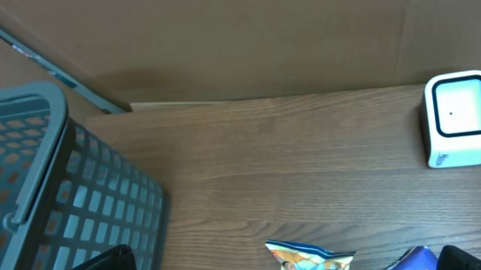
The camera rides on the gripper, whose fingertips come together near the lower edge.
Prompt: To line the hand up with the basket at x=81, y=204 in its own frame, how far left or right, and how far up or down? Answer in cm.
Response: Move 24.1 cm to the left and 12.9 cm down.

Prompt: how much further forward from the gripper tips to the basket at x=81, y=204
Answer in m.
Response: The basket at x=81, y=204 is 0.216 m ahead.

